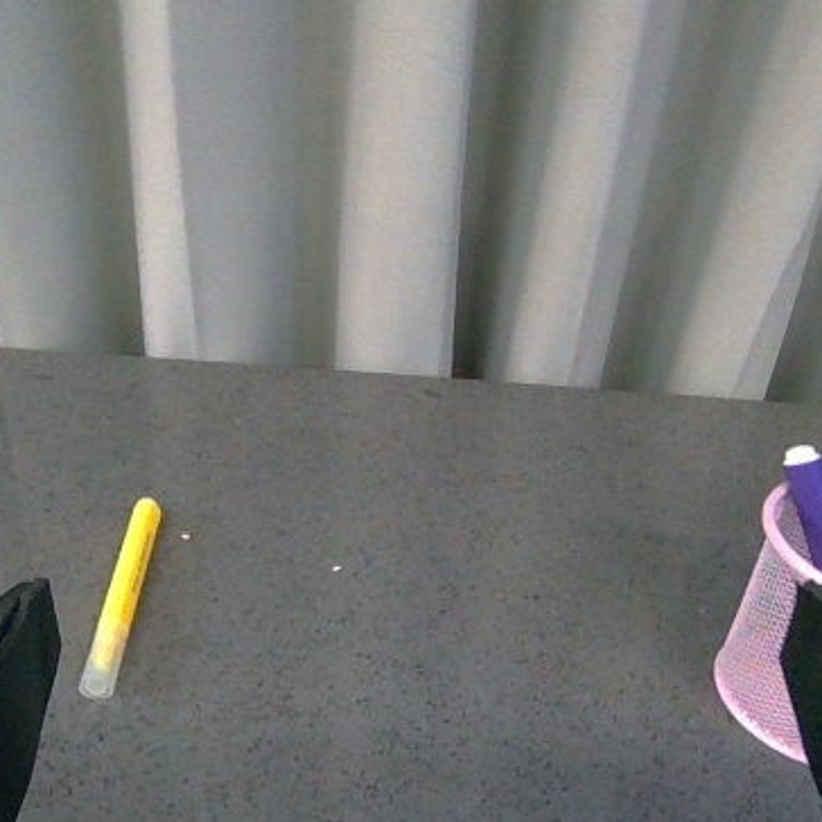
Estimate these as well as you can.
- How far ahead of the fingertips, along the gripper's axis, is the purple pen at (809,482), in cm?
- Approximately 24 cm.
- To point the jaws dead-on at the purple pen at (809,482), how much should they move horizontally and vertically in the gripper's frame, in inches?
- The in-plane displacement from the gripper axis to the purple pen at (809,482) amounts to 8 in to the right and 5 in down.
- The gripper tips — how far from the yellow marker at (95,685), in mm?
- 333 mm away.
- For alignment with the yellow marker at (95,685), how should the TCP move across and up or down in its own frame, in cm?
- Move the gripper 11 cm to the left and 23 cm down.
